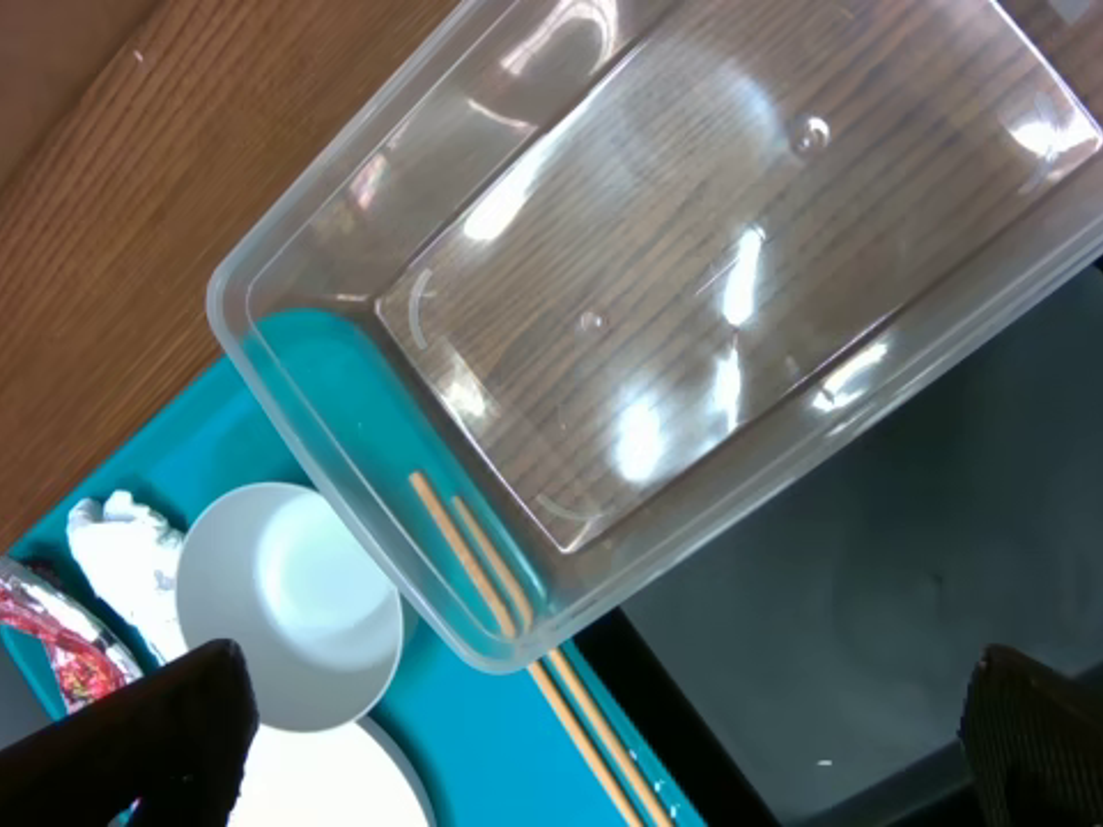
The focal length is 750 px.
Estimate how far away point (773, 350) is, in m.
0.323
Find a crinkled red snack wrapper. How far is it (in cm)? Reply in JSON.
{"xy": [5, 596], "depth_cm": 39.3}
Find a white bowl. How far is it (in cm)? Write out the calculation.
Position in the image: (286, 589)
Opposite edges: (207, 510), (366, 710)
Apparent span = sqrt((366 - 207)^2 + (710 - 510)^2) = 256 px
Actual span: about 12.1 cm
Depth = focal length * actual span / apparent span = 750 * 12.1 / 256 = 35.4 cm
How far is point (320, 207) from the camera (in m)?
0.271
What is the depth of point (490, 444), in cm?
35.8
